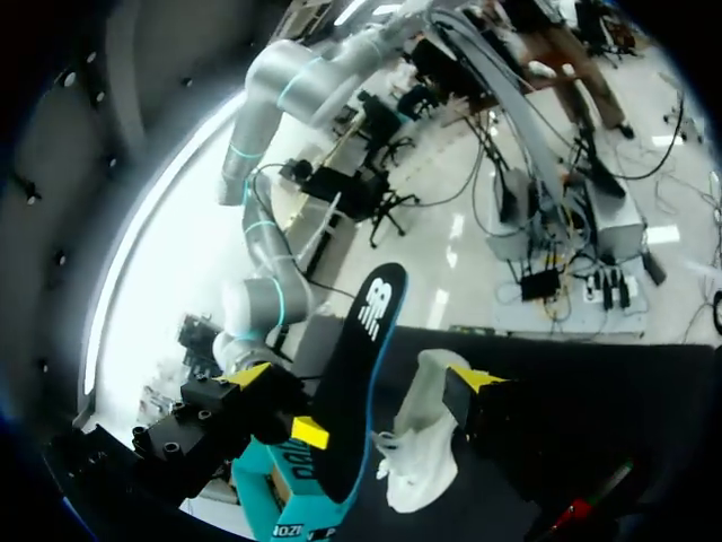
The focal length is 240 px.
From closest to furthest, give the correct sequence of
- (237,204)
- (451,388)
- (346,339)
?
(451,388) → (346,339) → (237,204)

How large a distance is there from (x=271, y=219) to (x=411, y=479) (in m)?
0.601

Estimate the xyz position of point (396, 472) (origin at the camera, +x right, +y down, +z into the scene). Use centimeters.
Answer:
(5.1, 28.6, 26.1)

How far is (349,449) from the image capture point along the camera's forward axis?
17.2 centimetres

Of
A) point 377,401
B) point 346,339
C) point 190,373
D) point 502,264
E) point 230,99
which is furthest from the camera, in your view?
point 230,99

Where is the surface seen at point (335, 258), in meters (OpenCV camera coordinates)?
(-0.342, -0.251, 3.092)

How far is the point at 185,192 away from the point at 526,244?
3556mm

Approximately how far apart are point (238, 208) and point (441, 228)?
2.560 m

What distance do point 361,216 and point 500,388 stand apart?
85.39 inches

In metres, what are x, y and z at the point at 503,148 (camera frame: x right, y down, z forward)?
(1.250, -1.135, 1.605)

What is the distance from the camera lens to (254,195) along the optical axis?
22.09 inches

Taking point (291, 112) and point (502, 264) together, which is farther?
point (502, 264)

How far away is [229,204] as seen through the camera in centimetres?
57.4

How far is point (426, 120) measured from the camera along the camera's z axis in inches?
122.06

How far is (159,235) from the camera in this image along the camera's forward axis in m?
2.185

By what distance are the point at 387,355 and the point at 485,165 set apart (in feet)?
6.153

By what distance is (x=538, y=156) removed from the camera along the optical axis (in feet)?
1.888

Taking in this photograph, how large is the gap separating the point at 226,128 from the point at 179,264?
2.130 meters

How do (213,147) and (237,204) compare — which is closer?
(237,204)

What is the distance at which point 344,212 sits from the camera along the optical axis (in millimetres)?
2109

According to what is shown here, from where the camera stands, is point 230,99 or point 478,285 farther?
point 230,99

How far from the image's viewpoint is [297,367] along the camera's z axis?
83.5cm

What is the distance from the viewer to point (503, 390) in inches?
2.54
